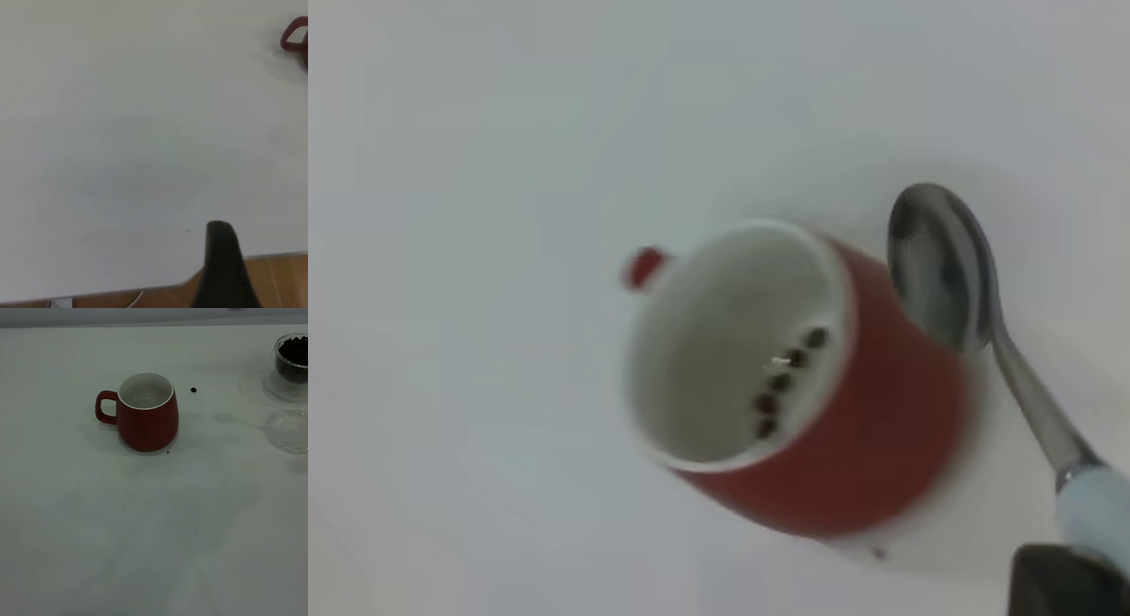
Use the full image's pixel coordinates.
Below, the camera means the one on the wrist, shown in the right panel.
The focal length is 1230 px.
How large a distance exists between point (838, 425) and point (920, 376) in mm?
42

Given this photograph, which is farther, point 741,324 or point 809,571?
point 809,571

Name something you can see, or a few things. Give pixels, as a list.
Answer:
- red cup (801, 382)
- spoon (1011, 362)

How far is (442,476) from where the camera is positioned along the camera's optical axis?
53.3 centimetres

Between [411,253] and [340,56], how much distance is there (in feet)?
0.515

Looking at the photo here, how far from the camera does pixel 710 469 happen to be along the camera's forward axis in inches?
13.66

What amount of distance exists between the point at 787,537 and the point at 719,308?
9.9 centimetres

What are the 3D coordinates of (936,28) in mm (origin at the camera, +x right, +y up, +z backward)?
(82, 106, -471)

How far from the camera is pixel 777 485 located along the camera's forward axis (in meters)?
0.346

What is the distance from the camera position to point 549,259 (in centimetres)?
53.9

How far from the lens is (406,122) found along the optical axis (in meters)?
0.629

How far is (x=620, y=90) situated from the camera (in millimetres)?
551

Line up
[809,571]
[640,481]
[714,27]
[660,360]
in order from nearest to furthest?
[660,360] < [809,571] < [640,481] < [714,27]

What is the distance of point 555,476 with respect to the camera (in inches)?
19.59

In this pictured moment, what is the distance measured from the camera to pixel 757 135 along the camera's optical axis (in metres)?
0.499

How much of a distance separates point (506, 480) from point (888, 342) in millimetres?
217

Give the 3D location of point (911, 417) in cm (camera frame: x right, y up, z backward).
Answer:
(5.6, -3.2, -36.6)

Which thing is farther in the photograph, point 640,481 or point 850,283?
point 640,481
